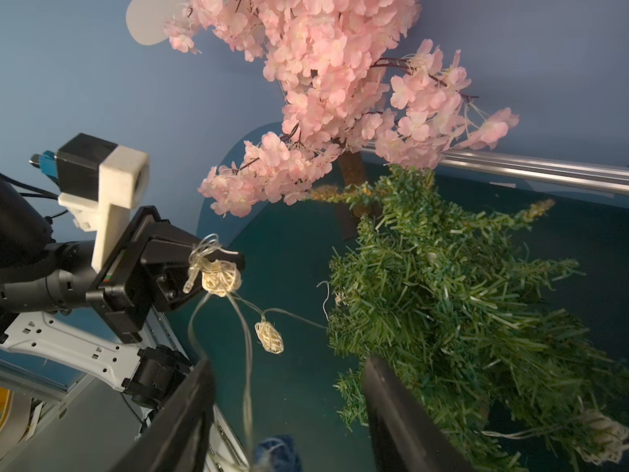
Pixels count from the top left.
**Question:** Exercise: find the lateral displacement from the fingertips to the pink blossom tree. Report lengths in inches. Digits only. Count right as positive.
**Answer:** 2.0

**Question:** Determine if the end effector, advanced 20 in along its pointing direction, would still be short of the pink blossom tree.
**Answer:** no

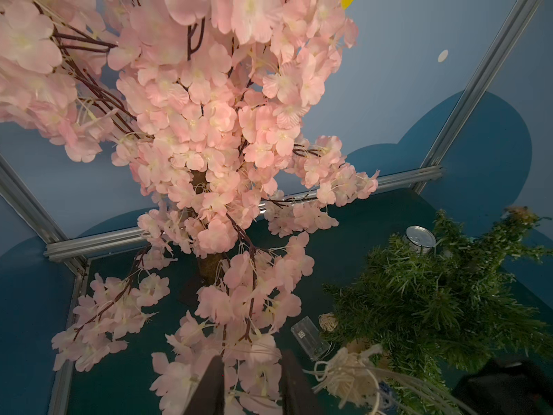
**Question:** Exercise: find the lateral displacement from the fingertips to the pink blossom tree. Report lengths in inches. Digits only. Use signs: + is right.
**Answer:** -1.1

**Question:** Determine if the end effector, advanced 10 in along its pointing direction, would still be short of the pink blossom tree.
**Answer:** no

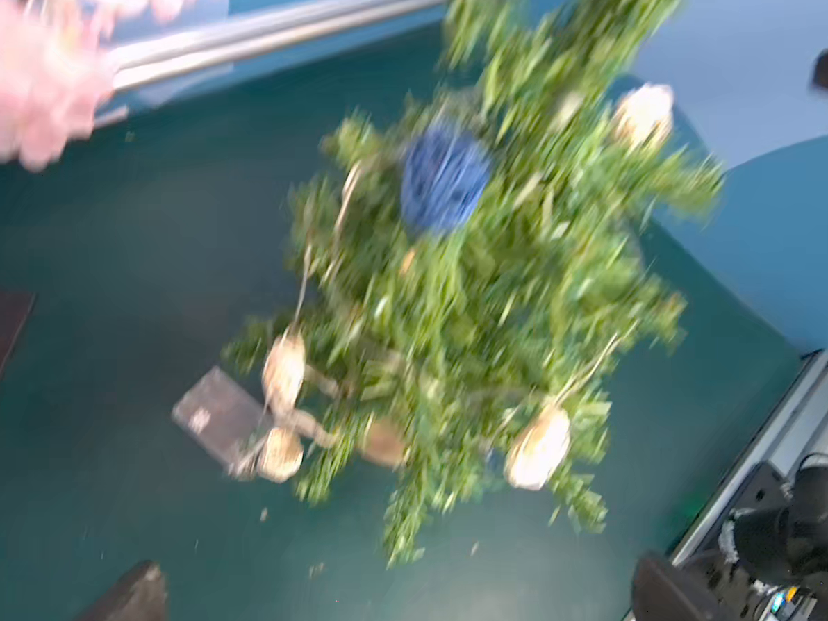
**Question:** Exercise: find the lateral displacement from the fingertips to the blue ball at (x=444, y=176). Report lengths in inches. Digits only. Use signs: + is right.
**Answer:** 0.6

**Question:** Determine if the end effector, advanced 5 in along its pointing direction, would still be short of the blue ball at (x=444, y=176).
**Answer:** no

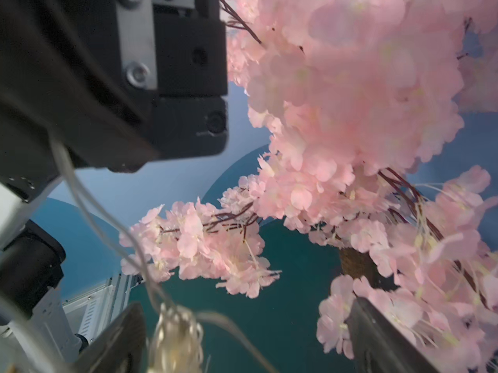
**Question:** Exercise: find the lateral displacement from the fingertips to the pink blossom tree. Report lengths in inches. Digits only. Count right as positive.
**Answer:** 2.7

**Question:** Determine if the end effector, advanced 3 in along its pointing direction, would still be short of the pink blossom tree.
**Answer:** yes

